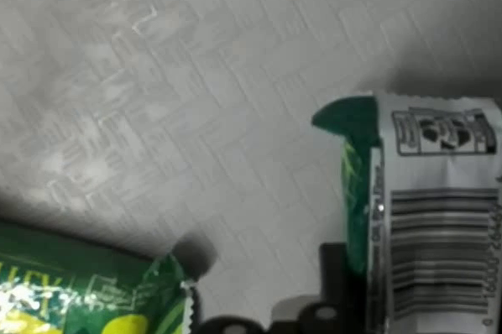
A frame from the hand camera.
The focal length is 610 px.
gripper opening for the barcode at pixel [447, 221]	0.026 meters.
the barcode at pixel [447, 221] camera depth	0.140 meters.
